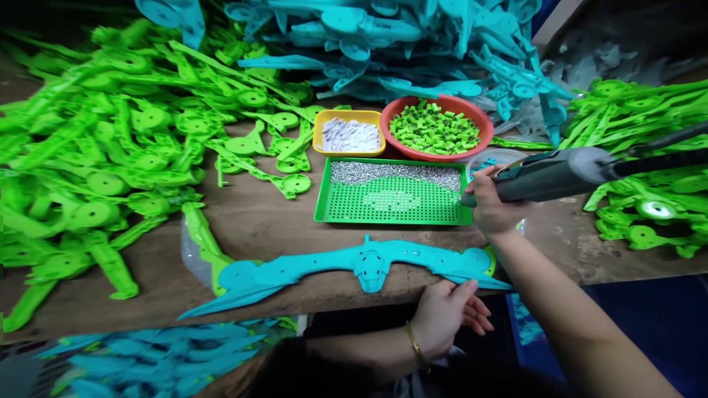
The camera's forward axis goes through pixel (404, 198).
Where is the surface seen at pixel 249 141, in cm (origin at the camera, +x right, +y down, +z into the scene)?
(-27.9, -13.6, 32.1)

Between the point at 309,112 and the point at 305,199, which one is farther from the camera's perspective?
the point at 309,112

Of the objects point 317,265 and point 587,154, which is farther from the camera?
point 317,265

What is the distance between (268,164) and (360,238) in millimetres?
247

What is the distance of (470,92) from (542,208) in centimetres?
33.2

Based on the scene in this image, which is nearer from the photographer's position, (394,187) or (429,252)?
(429,252)

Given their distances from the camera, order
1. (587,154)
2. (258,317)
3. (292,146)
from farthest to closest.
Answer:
(292,146) > (258,317) > (587,154)

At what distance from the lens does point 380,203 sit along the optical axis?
1.011ft

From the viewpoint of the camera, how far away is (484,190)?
179mm

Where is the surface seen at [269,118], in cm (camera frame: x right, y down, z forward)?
(-25.3, -19.9, 33.5)

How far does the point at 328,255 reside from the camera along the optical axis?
0.853ft

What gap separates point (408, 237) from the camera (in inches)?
11.98

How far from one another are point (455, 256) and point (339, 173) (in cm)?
26.3

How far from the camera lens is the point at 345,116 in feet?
1.09

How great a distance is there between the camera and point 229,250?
0.28 metres

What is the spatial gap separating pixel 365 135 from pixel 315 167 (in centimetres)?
12.1

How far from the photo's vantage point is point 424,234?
30.8 cm

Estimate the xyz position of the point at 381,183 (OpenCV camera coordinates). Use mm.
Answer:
(-42, -37, 320)

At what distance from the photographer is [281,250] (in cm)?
28.1

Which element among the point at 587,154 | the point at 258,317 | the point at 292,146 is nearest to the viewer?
the point at 587,154

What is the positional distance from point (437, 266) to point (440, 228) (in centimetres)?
8.1

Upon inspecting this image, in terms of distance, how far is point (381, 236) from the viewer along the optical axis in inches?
11.92

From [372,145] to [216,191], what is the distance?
288 mm
